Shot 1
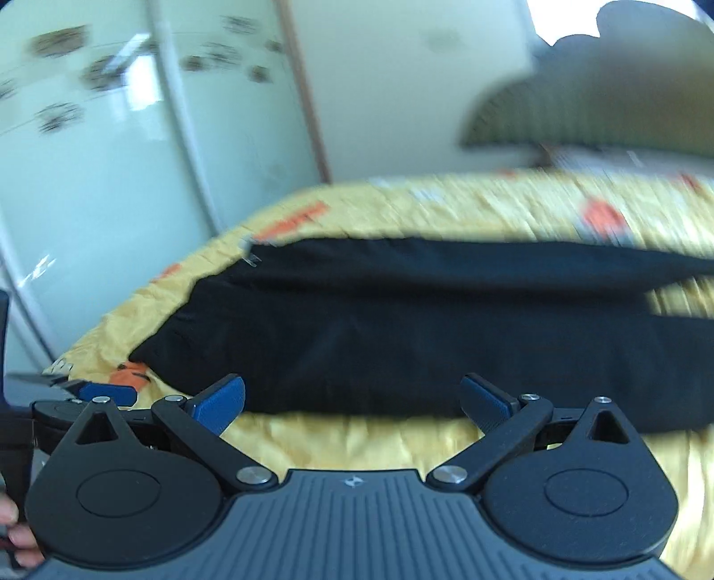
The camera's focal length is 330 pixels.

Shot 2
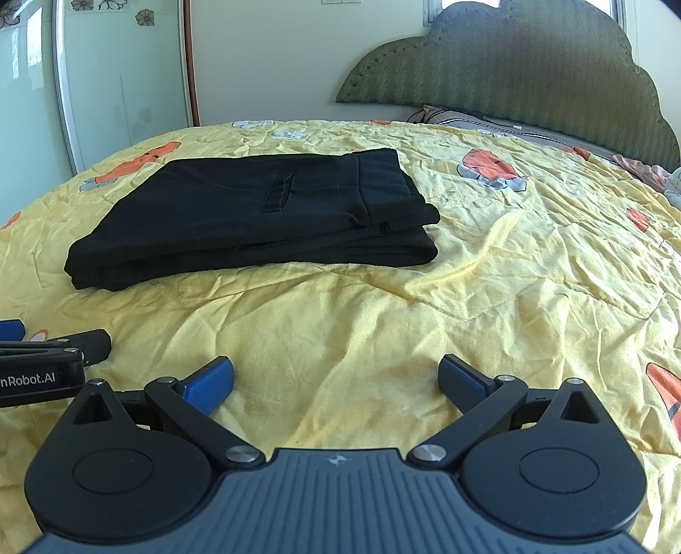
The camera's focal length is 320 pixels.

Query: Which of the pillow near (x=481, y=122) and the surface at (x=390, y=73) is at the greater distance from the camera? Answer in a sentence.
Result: The farther one is the surface at (x=390, y=73).
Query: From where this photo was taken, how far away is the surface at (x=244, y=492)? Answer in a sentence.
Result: Its depth is about 0.05 metres.
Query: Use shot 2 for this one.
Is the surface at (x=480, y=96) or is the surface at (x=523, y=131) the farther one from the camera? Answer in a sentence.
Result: The more distant is the surface at (x=480, y=96).
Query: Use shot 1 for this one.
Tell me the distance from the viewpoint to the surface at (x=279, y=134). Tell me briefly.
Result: Maybe 1.36 metres.
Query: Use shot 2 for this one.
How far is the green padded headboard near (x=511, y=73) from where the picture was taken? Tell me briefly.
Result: Around 1.02 metres.
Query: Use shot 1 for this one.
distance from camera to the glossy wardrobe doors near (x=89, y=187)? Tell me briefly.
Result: Estimated at 0.69 metres.
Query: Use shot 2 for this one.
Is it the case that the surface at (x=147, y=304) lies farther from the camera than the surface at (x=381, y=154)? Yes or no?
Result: no
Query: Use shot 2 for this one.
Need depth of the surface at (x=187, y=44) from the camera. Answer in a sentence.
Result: It's roughly 1.10 metres from the lens.
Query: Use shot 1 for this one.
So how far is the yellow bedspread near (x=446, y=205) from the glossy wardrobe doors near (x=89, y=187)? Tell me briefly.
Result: About 0.94 metres apart.
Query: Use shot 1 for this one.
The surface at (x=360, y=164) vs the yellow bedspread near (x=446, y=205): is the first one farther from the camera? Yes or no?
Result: yes
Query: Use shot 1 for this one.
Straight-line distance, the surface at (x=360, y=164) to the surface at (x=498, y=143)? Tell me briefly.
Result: ~0.71 metres
